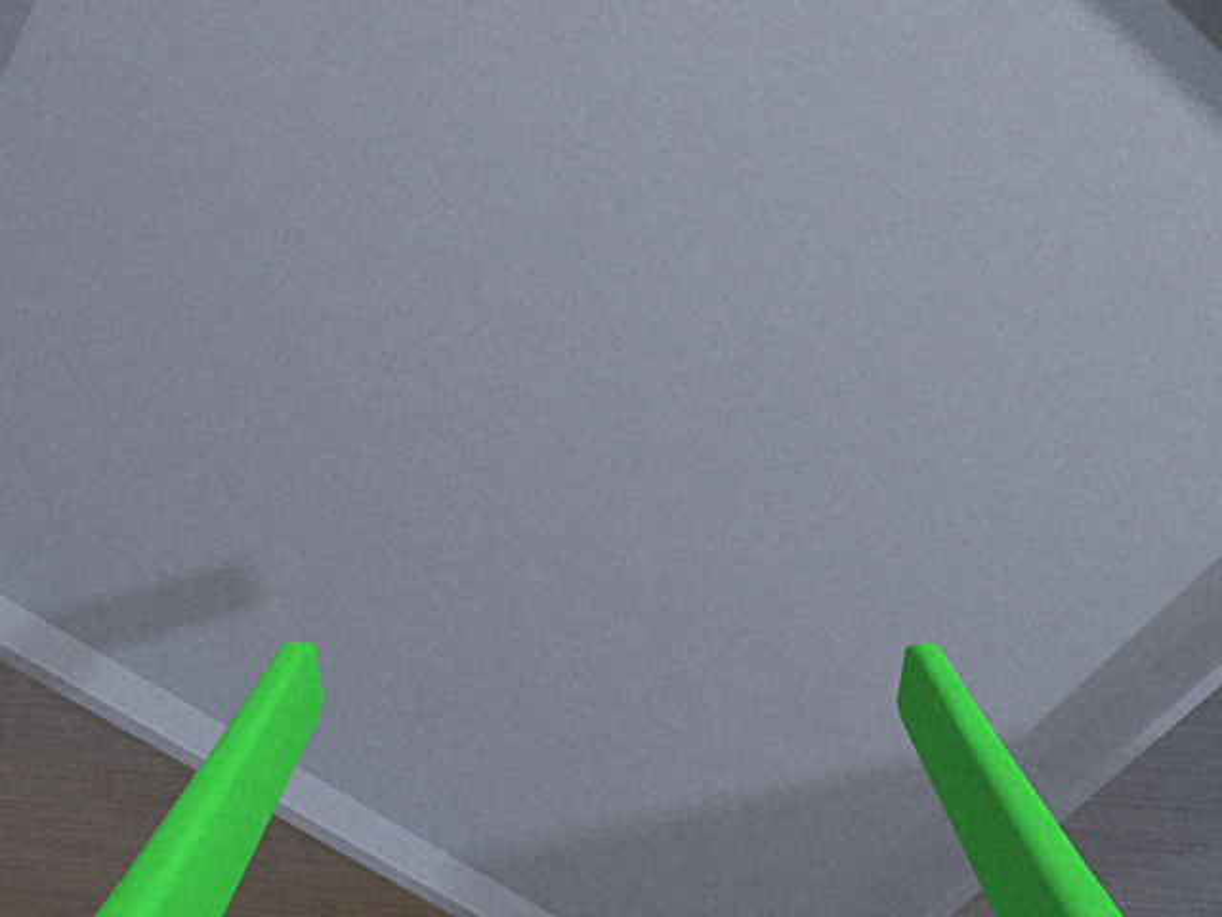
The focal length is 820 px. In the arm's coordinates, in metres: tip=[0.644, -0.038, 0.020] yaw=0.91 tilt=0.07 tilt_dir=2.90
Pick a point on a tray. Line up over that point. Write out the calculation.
Tray: pixel (619, 415)
Going straight down, the gripper lands at: (621, 456)
Offset right in the image ~ -0.001 m
Offset up in the image ~ 0.011 m
Image right, in the arm's axes = (cos(yaw), sin(yaw)) = (cos(0.91), sin(0.91)) = (0.614, 0.790)
Image up, in the arm's axes = (-sin(yaw), cos(yaw)) = (-0.790, 0.614)
Move = offset right * image right + offset up * image up = -0.001 * (0.614, 0.790) + 0.011 * (-0.790, 0.614) = (-0.009, 0.006) m
Goal = tip + move = (0.644, -0.038) + (-0.009, 0.006) = (0.635, -0.032) m
Distance to move = sqrt((-0.009)**2 + 0.006**2) = 0.011 m
Lined up before the move (within 0.02 m)? 0.011 < 0.02, so yes
